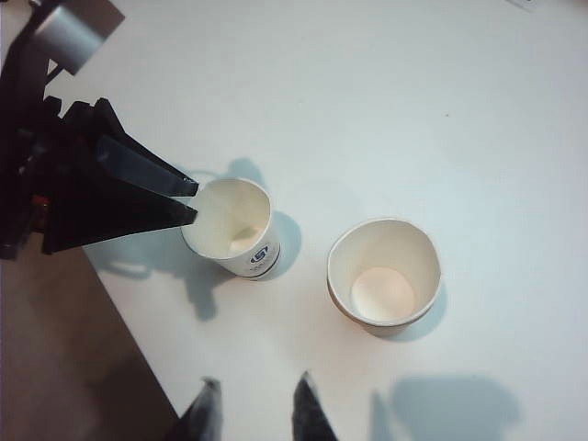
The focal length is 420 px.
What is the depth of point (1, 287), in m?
1.33
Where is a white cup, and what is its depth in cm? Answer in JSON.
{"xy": [231, 233], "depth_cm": 40.4}
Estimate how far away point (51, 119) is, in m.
0.25
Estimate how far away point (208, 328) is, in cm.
38.3
